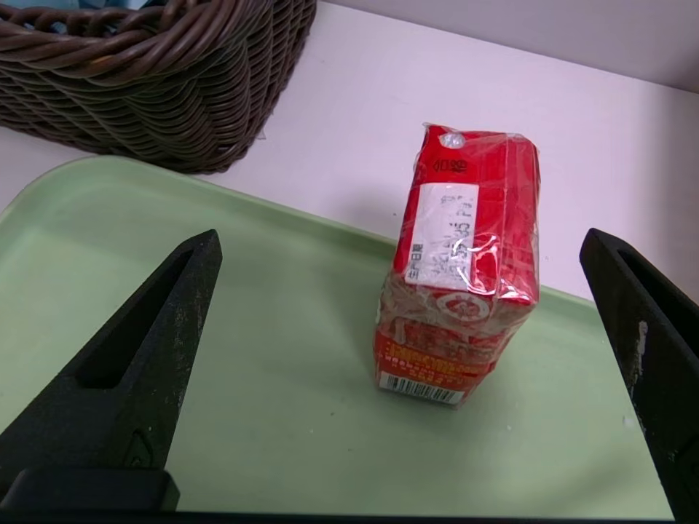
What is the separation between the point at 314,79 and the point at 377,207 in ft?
0.313

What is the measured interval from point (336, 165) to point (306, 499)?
0.151 metres

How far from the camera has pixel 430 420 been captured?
6.77 inches

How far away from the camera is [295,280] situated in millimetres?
200

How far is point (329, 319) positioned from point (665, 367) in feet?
0.420

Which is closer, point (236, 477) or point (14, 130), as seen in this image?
point (236, 477)

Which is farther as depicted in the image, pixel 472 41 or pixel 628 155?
pixel 472 41

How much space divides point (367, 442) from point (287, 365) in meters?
0.041

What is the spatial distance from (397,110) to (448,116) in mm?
28

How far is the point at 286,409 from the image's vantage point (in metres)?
0.173

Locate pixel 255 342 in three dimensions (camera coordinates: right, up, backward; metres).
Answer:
(-0.037, -0.032, -0.186)

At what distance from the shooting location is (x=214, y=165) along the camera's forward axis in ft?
0.736

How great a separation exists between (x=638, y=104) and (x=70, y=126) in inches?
11.54

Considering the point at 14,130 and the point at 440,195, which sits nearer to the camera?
the point at 440,195

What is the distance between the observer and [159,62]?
0.409 feet

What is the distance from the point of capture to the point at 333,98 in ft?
0.857

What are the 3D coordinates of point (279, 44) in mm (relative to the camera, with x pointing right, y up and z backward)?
(-32, 99, -216)

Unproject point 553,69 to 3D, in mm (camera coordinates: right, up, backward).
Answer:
(121, 115, -278)

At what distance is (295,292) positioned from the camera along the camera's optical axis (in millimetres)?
198

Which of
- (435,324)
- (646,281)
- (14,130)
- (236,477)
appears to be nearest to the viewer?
(646,281)

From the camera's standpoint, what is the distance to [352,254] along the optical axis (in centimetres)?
20.6

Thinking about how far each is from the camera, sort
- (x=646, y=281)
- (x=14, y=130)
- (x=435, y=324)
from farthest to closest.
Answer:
(x=14, y=130)
(x=435, y=324)
(x=646, y=281)

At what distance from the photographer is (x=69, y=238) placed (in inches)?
8.18
